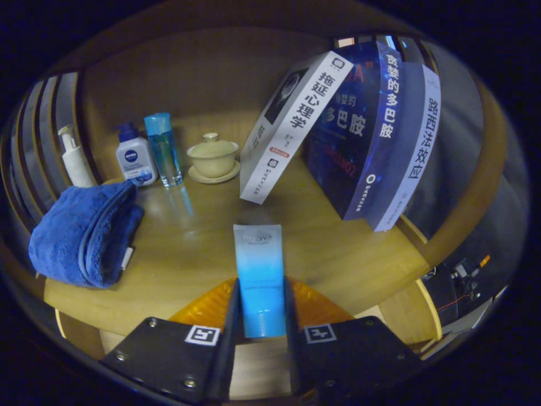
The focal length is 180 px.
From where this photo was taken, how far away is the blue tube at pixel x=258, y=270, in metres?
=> Its depth is about 0.129 m.
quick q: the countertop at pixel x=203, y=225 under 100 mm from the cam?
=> No
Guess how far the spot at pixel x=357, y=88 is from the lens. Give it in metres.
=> Roughly 0.147 m.
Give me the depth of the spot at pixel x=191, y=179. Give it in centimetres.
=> Depth: 29.7 cm.
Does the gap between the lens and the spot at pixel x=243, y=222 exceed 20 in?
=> No
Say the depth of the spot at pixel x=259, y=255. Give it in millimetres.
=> Its depth is about 133 mm.
